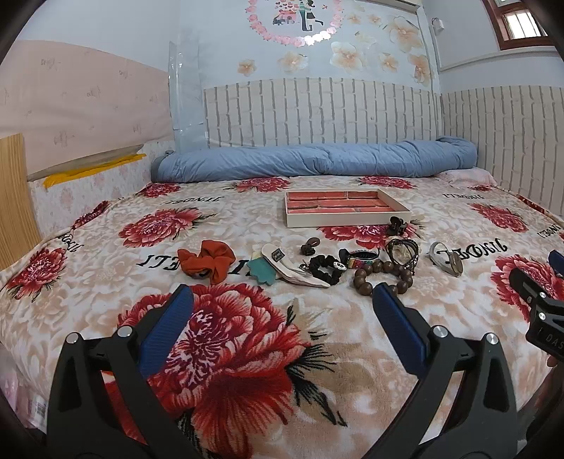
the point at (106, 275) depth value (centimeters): 33.2
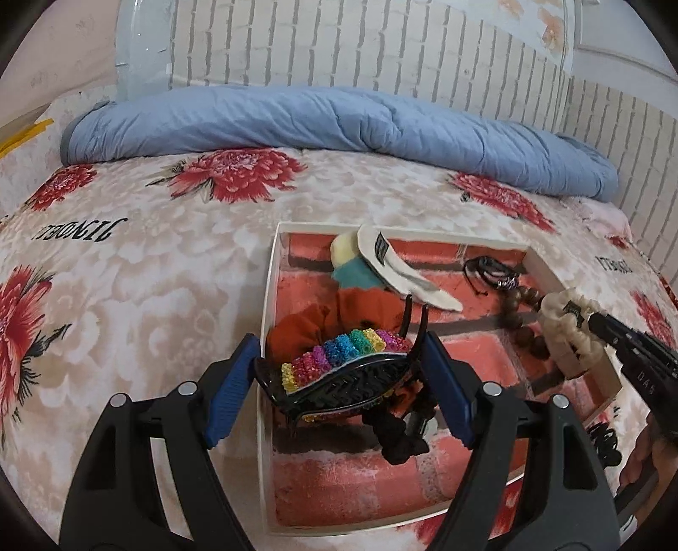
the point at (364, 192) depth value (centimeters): 40.0
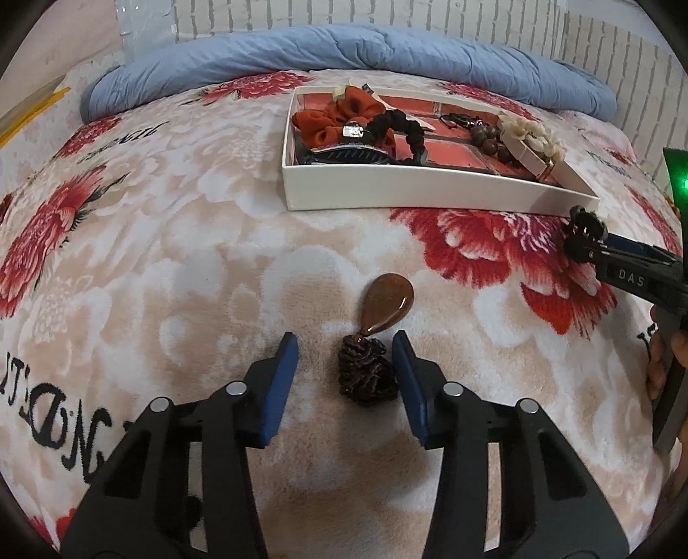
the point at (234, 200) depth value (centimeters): 17.9
